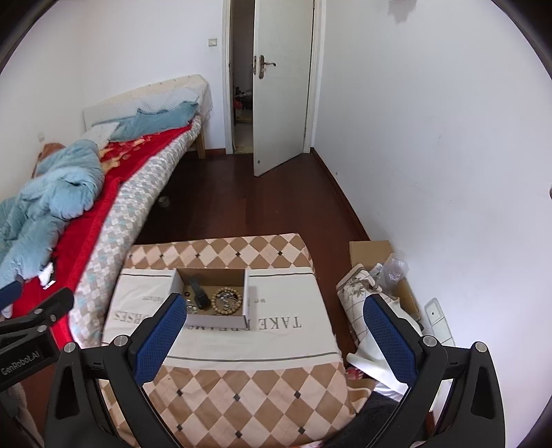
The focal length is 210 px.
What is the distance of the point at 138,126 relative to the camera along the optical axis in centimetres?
149.3

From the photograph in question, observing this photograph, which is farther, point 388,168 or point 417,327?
point 388,168

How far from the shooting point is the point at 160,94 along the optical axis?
1.550 meters

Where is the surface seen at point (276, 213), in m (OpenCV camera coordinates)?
(0.014, -0.150, 1.496)

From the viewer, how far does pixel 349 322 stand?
0.795m

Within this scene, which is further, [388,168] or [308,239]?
[308,239]

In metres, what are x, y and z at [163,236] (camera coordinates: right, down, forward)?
(-0.745, 0.012, 1.287)

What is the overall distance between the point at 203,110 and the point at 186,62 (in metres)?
0.588

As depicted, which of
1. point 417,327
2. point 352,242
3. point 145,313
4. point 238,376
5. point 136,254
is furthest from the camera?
point 352,242

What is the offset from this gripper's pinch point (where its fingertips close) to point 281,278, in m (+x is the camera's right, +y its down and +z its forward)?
(0.016, 0.082, 0.428)

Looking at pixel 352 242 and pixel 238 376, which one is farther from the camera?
pixel 352 242

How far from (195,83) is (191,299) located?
6.632 ft

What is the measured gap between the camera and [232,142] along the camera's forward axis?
2.184 meters

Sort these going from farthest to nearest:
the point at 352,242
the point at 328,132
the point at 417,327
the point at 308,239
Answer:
the point at 328,132 > the point at 308,239 > the point at 352,242 > the point at 417,327

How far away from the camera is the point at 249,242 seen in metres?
0.646

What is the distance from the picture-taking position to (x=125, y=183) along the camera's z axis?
2.754 feet

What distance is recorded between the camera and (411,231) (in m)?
0.812

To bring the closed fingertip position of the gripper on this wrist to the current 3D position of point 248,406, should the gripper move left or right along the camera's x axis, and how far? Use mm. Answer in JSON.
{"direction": "left", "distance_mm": 53}

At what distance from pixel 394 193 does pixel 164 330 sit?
1095mm

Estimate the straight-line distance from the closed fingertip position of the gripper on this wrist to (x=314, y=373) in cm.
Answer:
36.5

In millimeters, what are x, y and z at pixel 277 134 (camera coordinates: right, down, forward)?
(25, -914, 1806)

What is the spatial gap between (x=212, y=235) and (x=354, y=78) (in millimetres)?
1449

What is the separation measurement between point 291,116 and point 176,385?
2.125 m

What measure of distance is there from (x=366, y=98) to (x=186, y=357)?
1496 millimetres

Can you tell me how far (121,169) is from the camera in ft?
3.194

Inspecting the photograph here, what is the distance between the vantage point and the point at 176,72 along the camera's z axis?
1.486m

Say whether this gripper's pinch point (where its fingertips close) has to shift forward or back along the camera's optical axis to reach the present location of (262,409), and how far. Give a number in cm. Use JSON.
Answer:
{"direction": "forward", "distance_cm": 18.5}
